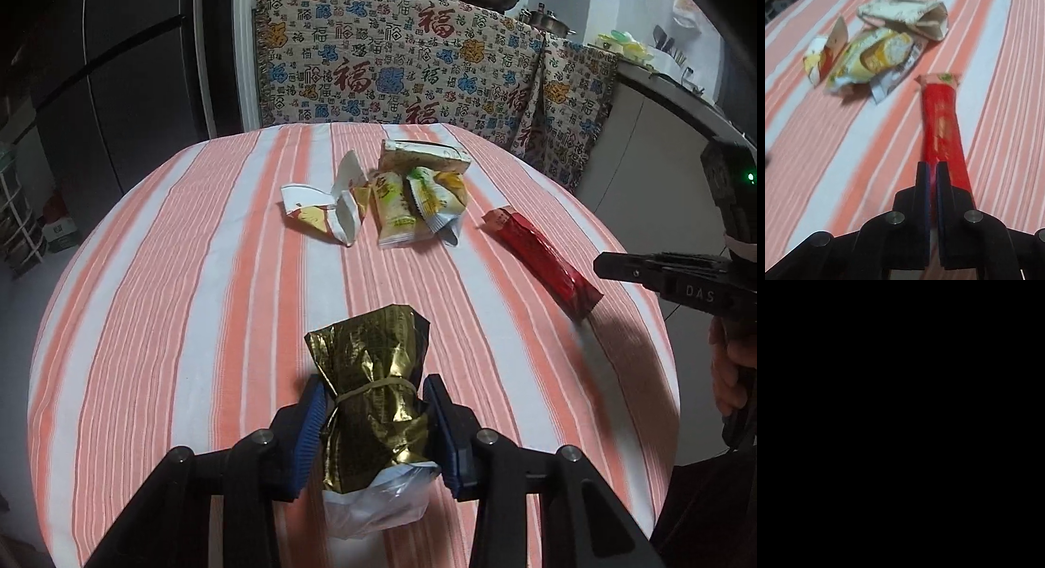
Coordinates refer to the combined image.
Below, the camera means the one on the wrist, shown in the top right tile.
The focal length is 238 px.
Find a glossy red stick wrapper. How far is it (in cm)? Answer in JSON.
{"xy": [941, 122], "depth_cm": 15.9}
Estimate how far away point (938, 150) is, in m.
0.142
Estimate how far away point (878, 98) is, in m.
0.209
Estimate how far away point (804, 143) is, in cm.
19.9
